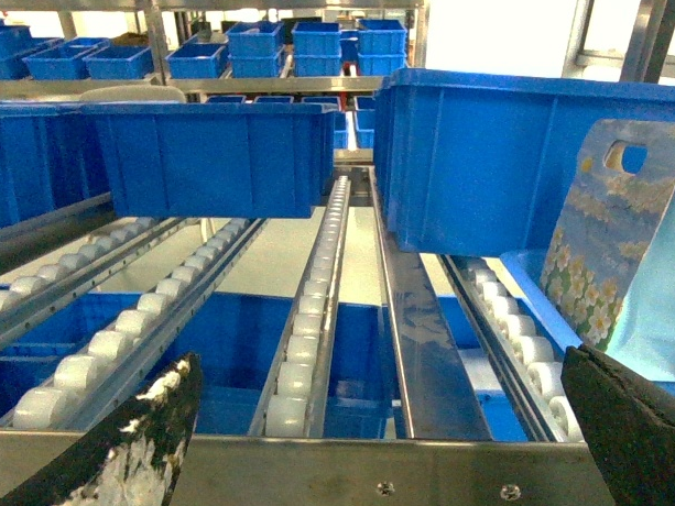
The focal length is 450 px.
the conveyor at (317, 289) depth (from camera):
17 in
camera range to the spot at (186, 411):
4 in
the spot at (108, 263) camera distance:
23 in
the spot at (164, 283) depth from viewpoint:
18 in
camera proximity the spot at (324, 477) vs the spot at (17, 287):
the spot at (324, 477)
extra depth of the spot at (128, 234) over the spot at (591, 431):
22 in
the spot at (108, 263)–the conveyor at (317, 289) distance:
13 in
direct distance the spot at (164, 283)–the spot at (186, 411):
15 in
